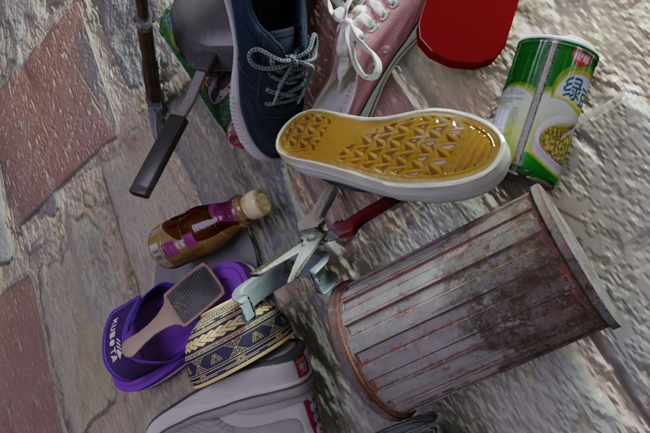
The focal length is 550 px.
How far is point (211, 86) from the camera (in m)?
0.660
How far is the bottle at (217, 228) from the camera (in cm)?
65.6
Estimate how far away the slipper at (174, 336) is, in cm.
66.2
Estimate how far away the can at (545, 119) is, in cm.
47.6
